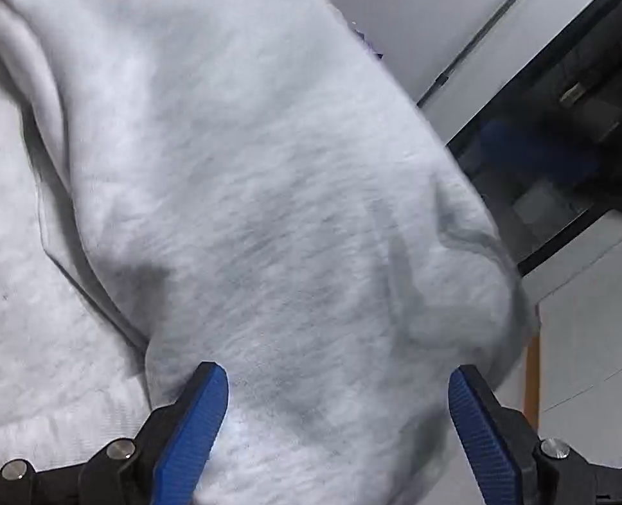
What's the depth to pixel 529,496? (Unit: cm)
6.0 centimetres or so.

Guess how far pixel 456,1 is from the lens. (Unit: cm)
Roughly 95.1 centimetres from the viewpoint.

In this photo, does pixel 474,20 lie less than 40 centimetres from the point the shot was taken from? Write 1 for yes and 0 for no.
0

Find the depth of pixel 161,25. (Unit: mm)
Somewhere near 177 millimetres.

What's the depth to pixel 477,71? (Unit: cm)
Pixel 477,71 sits about 105.6 centimetres away.

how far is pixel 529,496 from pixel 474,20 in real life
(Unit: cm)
Somewhere around 126.0 centimetres.

